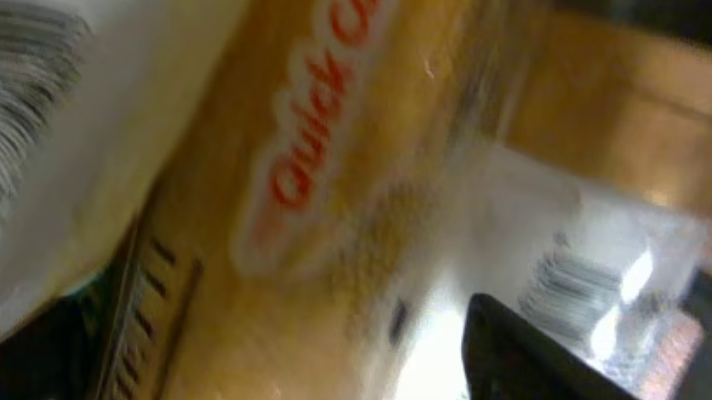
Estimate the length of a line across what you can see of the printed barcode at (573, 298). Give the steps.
Actual span: about 1.4 cm
Edge pixels: (533, 277), (604, 315)
Span in the image = sqrt((604 - 533)^2 + (315 - 277)^2) = 81 px
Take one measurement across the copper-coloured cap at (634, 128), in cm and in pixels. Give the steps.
Actual span: about 2.6 cm
Edge pixels: (615, 186), (666, 38)
Span in the image = sqrt((666 - 615)^2 + (186 - 38)^2) = 157 px
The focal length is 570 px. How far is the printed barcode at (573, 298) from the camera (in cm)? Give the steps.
Depth = focal length * actual span / span in the image = 570 * 1.4 / 81 = 9.9 cm
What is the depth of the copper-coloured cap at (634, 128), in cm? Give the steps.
Depth = focal length * actual span / span in the image = 570 * 2.6 / 157 = 9.4 cm
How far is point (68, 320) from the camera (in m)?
0.088
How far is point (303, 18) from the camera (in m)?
0.080
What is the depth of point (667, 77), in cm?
9.2
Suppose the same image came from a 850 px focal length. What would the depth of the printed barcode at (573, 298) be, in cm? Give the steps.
Depth = focal length * actual span / span in the image = 850 * 1.4 / 81 = 14.7 cm
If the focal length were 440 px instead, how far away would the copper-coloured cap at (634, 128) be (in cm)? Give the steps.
Depth = focal length * actual span / span in the image = 440 * 2.6 / 157 = 7.3 cm
